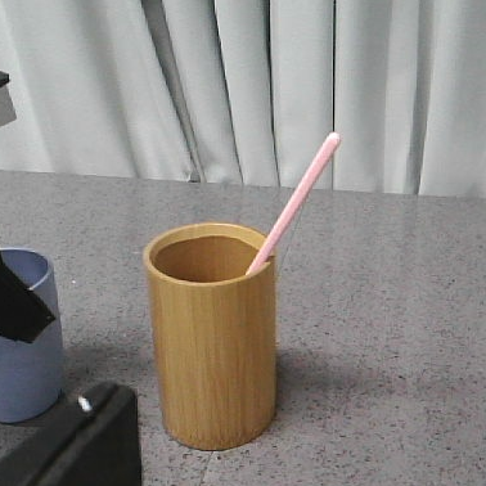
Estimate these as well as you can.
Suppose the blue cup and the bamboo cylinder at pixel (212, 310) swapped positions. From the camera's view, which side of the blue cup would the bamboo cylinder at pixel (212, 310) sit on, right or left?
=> Left
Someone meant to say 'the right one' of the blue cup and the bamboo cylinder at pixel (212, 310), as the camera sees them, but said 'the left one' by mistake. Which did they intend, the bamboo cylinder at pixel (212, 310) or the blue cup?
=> The bamboo cylinder
